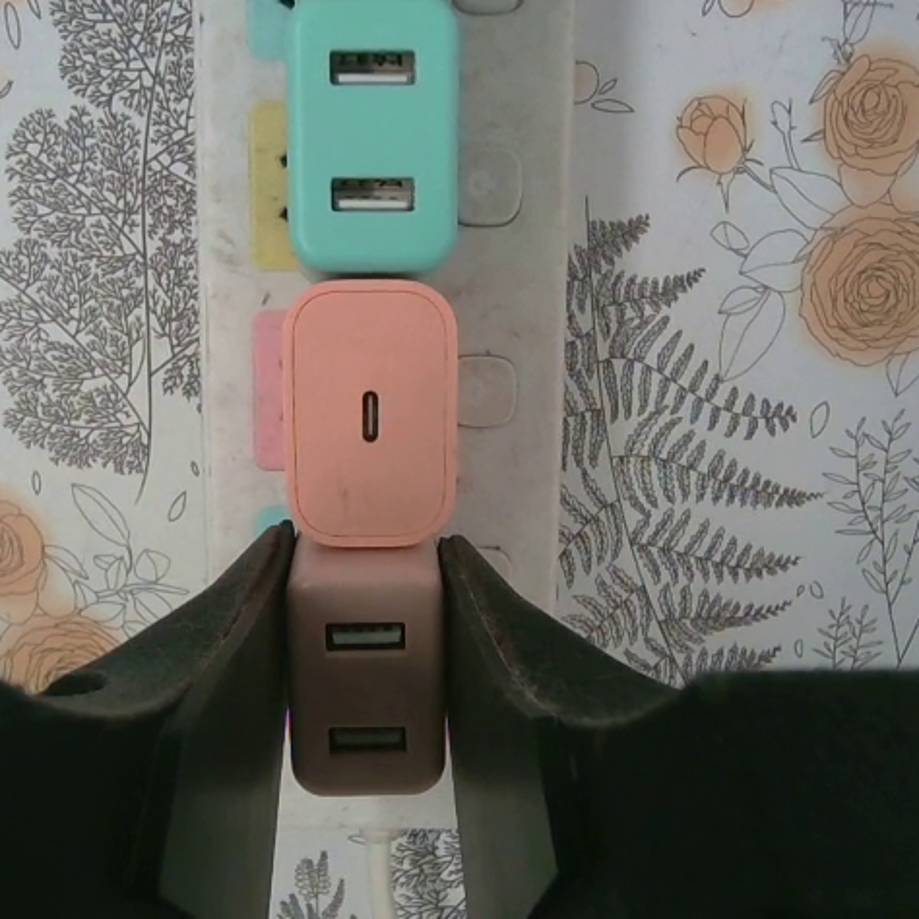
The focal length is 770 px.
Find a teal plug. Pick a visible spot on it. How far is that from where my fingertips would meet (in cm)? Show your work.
Where the fingertips would meet: pixel (367, 548), depth ≈ 14.9 cm
Teal plug: pixel (369, 55), depth ≈ 11.4 cm
Ahead = object depth - fingertip depth = 11.4 - 14.9 = -3.5 cm
Right of the fingertips ≈ 0.1 cm
Down from the fingertips ≈ -7.8 cm
Total distance = √(ahead² + right² + down²) = √((-3.5)² + 0.1² + (-7.8)²) = 8.5 cm
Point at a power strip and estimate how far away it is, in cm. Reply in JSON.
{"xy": [503, 280], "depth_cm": 16.2}
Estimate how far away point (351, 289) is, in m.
0.12
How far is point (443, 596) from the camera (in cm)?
12.4
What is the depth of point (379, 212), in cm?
11.6
